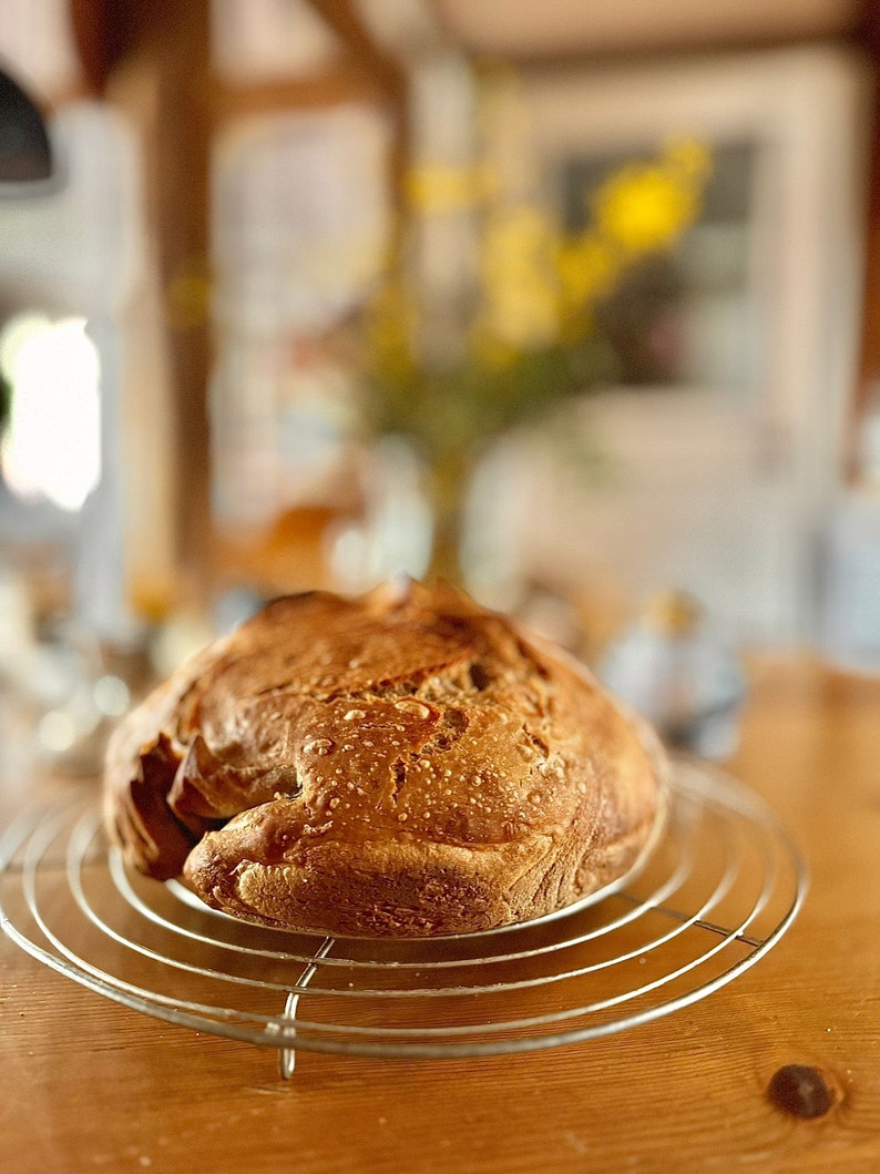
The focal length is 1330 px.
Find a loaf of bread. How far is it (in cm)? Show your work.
Location: (381, 769)
Edge pixels: (109, 764), (663, 774)
Size in pixels = √((663 - 109)² + (774 - 764)²) = 554 px
Actual size ≈ 21.5 cm
Depth = focal length × actual size / size in pixels = 1330 × 21.5 / 554 = 51.6 cm
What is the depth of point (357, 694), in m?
0.526
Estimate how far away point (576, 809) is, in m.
0.514
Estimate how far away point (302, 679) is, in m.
0.535
